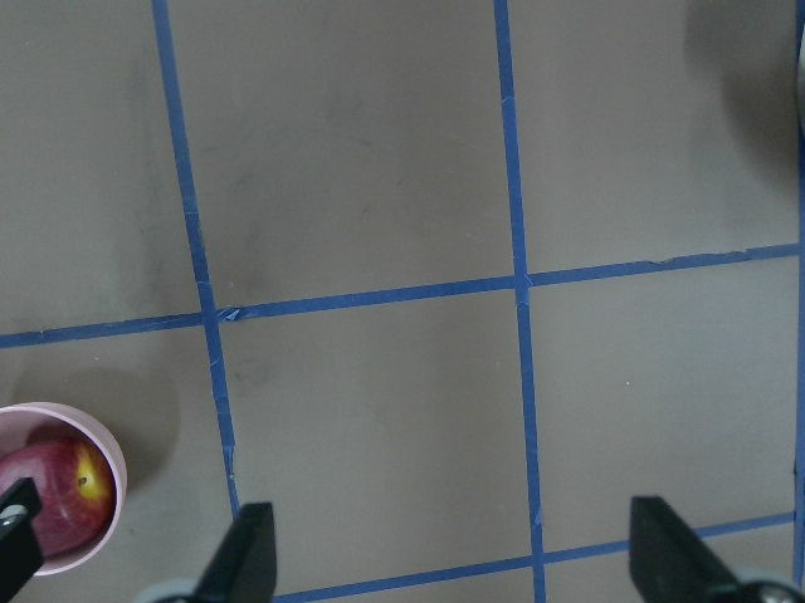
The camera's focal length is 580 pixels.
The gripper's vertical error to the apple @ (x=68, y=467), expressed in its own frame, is 75 mm down.
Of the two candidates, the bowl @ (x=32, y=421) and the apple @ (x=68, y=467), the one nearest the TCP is the apple.
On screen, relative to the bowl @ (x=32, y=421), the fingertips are lower.
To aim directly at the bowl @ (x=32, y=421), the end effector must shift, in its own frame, down.
